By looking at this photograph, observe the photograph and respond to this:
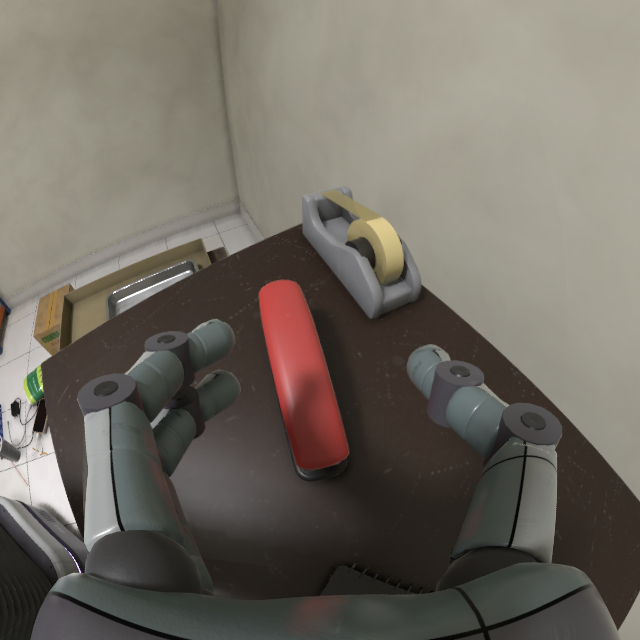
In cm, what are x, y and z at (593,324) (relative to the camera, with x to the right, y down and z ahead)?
(29.8, 0.5, 25.2)

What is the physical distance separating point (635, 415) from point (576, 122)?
314 mm

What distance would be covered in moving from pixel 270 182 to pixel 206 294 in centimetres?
91.1

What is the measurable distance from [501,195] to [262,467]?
37.7cm

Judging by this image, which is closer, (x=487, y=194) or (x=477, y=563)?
(x=477, y=563)

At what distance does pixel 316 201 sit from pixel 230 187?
1.51 meters

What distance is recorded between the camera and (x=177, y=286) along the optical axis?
0.31 meters

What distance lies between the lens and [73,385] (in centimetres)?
23.5

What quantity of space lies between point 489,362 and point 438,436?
0.304ft

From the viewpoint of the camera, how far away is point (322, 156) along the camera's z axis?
665mm

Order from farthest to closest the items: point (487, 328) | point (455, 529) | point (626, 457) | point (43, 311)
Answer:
point (43, 311) → point (487, 328) → point (626, 457) → point (455, 529)

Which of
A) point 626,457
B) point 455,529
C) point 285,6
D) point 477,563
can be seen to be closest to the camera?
point 477,563

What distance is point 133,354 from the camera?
261 millimetres

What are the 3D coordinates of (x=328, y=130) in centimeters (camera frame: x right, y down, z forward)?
(1.8, -40.8, 59.3)

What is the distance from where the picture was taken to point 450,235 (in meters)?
0.42

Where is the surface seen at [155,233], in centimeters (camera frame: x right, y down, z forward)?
(-92.8, -48.8, 156.6)

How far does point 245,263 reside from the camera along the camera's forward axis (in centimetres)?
33.6

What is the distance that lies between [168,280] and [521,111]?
3.375 feet

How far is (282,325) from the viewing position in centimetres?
21.2

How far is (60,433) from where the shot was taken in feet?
0.67

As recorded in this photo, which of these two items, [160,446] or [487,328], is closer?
[160,446]

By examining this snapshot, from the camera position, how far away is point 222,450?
213 mm

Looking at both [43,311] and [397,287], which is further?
[43,311]
